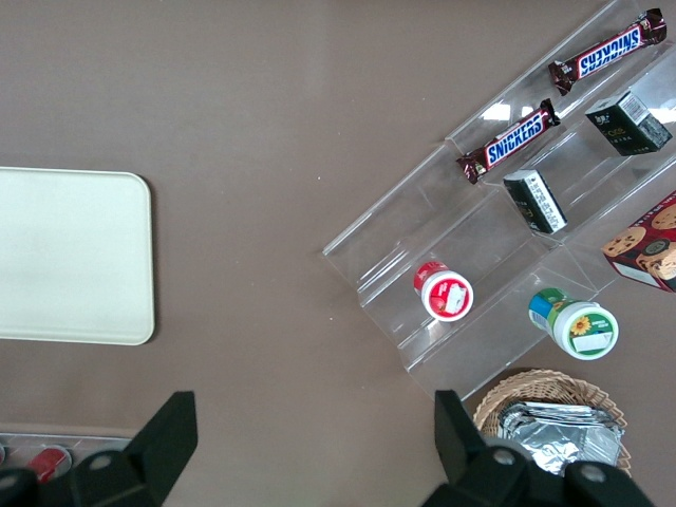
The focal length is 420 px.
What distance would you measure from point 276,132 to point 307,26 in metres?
0.144

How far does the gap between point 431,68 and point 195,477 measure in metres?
0.717

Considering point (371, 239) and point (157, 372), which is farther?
point (157, 372)

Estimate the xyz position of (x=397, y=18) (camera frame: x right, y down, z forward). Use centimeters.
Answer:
(7.0, -30.7, 55.7)

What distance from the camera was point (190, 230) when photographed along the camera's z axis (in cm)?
61.3

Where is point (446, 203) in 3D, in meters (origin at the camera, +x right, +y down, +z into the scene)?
(0.144, -0.067, 0.592)

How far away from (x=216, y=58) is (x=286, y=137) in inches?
5.54

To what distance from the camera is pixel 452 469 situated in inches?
4.70

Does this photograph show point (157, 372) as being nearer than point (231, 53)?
No

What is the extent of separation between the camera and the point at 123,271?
2.053 feet

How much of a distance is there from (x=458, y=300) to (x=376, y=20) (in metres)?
0.390

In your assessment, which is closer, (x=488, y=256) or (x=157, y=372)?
(x=488, y=256)

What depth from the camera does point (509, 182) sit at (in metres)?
0.466

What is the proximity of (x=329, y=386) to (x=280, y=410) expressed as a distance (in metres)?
0.087

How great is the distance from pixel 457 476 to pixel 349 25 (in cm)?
57.5

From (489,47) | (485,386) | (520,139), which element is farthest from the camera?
(485,386)

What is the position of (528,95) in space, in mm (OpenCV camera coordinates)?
(246, -207, 563)

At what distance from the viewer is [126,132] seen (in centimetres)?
59.6

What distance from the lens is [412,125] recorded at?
1.901 feet

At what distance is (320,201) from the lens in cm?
60.0

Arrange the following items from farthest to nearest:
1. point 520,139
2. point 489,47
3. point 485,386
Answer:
point 485,386
point 489,47
point 520,139

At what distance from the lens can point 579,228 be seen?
1.712 ft

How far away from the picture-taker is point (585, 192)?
1.893 ft
